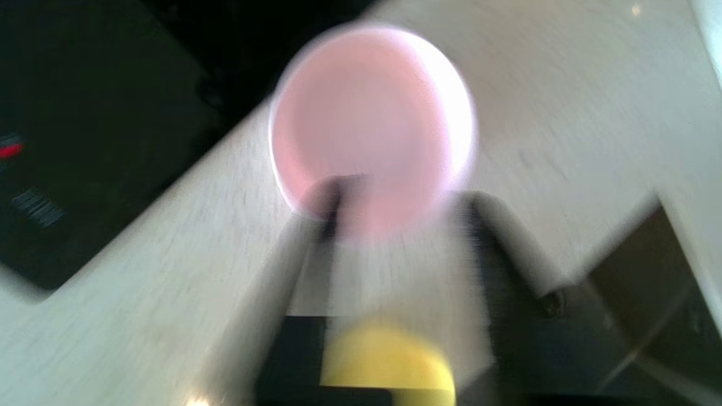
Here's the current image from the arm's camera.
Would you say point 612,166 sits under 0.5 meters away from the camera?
Yep
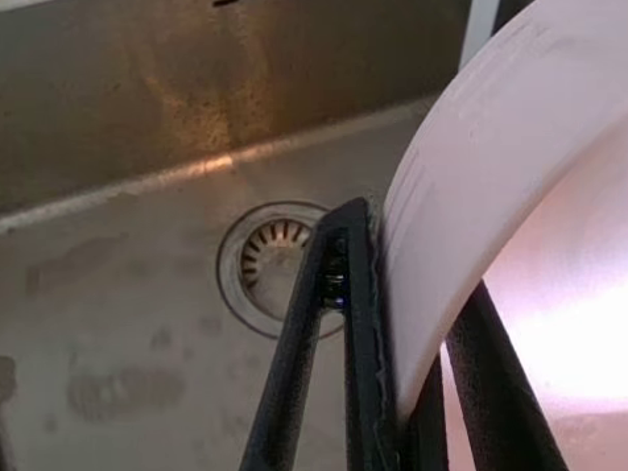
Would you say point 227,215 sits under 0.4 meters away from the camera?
Nope
